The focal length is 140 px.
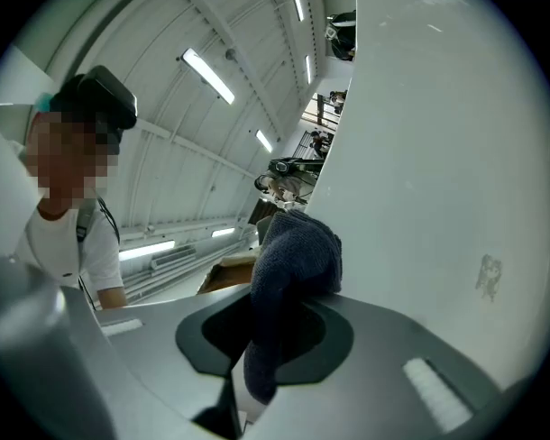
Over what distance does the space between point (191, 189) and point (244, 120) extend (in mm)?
2128

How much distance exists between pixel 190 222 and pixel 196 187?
3.033 ft

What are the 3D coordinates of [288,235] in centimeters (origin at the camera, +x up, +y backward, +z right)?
(-1.0, -8.9, 0.9)

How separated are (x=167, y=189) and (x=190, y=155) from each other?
0.794 metres

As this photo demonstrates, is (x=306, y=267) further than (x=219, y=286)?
No

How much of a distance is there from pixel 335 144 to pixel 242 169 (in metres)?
3.996

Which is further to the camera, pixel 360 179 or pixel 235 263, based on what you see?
pixel 235 263

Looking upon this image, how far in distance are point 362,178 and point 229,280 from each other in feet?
0.911

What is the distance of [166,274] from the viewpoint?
244.2 cm

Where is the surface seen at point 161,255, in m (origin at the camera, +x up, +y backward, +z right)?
(-0.830, -2.496, -2.564)

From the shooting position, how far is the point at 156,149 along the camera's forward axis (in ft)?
5.055

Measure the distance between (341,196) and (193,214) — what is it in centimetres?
362.8

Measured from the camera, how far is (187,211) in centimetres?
287.5

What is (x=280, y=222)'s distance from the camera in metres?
0.098

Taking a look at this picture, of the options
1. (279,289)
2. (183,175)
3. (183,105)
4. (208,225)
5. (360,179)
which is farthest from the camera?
(208,225)

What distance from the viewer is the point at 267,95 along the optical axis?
2735 millimetres

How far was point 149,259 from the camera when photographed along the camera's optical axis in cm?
219.5

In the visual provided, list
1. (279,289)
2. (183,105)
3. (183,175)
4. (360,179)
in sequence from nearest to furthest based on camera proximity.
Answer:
(279,289) → (360,179) → (183,105) → (183,175)

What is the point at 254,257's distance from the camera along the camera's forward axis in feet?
0.749

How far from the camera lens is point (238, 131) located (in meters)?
2.913

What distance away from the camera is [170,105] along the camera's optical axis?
1321 millimetres

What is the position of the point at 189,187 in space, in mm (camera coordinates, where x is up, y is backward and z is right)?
(689, -2599, -1844)
